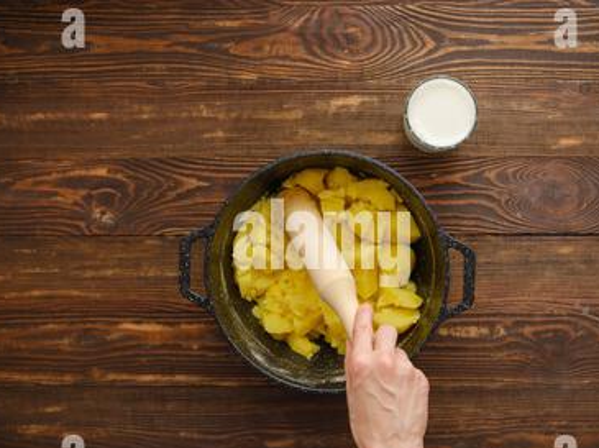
How far is the glass of milk from me, looking through this camera in m? Answer in JSON. -> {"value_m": 1.096}
Depth reading at the pot rim in m? Answer in JSON. -> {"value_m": 1.015}
I'd like to know the distance between the pot rim at pixel [227, 207] and the glass of milk at pixel [440, 114]. Use m. Answer in JSON. -> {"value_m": 0.249}
Quick one: depth of the pot handle at pixel [466, 278] in m? Answer in JSON. -> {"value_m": 1.022}
